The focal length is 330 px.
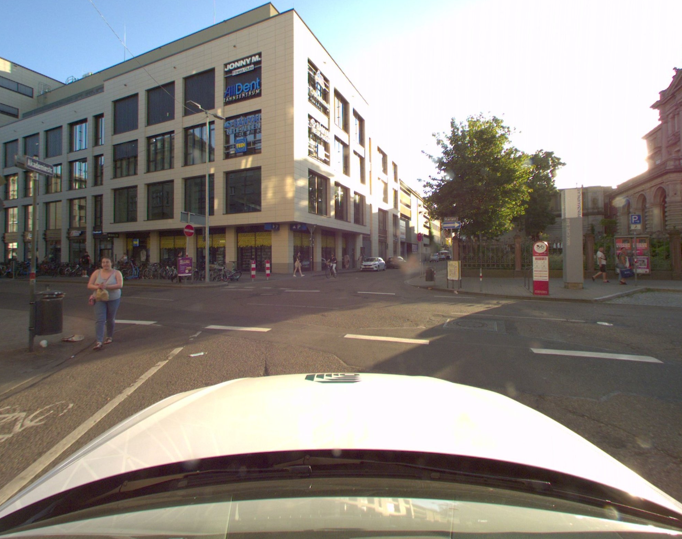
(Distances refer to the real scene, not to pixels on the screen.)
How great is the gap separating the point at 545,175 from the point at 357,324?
61.2m

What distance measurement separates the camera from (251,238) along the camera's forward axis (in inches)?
1068

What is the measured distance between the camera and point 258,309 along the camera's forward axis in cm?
954

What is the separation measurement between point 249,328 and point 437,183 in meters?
19.2

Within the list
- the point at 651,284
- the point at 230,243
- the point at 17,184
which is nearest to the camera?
the point at 651,284

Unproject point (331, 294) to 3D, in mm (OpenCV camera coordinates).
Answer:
(-437, 966, 13668)

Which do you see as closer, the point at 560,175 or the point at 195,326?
the point at 195,326

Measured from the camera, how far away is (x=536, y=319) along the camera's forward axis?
8.23 metres

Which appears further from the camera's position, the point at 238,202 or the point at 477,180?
the point at 238,202

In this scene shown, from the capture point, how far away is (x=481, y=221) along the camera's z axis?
19786 millimetres

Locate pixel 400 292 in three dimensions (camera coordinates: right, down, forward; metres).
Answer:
(2.64, 0.99, 15.17)

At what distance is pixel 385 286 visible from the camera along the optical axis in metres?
18.3

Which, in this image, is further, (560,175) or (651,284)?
(560,175)

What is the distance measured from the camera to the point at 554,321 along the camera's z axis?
8137 mm

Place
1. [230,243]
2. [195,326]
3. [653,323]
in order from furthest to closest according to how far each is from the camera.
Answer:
[230,243] > [653,323] > [195,326]

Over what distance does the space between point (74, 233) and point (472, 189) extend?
40954mm

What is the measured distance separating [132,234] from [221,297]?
83.7 ft

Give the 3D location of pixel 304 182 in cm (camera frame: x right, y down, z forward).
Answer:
(-280, -651, 2469)

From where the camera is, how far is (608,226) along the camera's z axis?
47.2m

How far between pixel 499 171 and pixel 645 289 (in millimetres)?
9532

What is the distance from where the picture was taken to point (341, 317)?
8.35 meters

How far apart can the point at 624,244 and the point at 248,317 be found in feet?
64.4

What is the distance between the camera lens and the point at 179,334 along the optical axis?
682 centimetres
